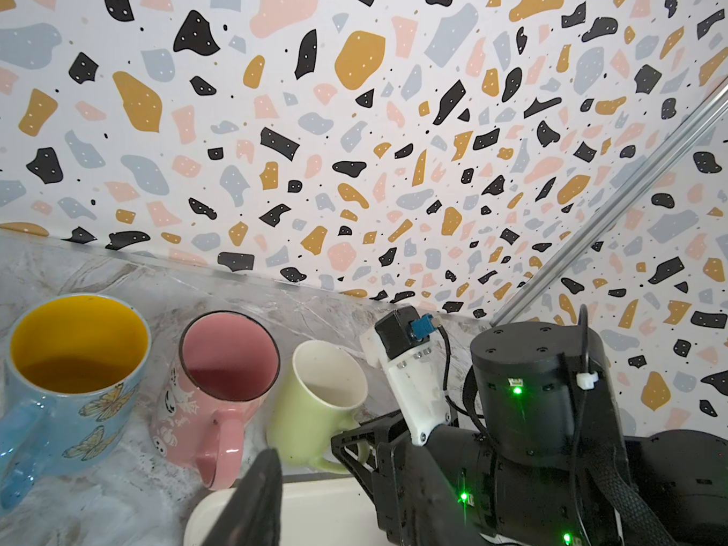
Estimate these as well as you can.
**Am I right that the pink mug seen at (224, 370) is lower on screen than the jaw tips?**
No.

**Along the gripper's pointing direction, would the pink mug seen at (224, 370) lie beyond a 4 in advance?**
yes

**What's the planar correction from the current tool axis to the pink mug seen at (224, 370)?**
Shift 0.118 m left and 0.165 m down.

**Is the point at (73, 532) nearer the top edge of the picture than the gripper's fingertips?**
No.

